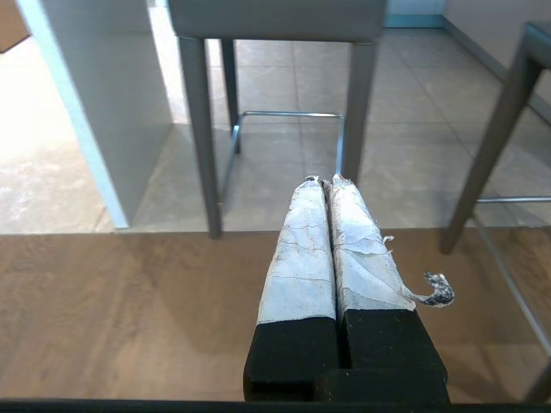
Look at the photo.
I want the one farther from the camera, the surface at (32, 233) or the surface at (404, 45).
Answer: the surface at (404, 45)
Any idea how far the surface at (158, 92) is from the surface at (78, 361) in cm?
Answer: 87.8 cm
Compare the depth of the surface at (78, 361) and the surface at (423, 65); which is closer to the camera?
Answer: the surface at (78, 361)
Give me the depth of the surface at (158, 92). Use cm.
Answer: 128.6 cm
Which is nearer in depth, the surface at (18, 234) or the surface at (10, 355)?
Answer: the surface at (10, 355)
If I drew a straight line from the surface at (18, 234) to the surface at (32, 233), how long would it be in cm?
Answer: 3.6 cm
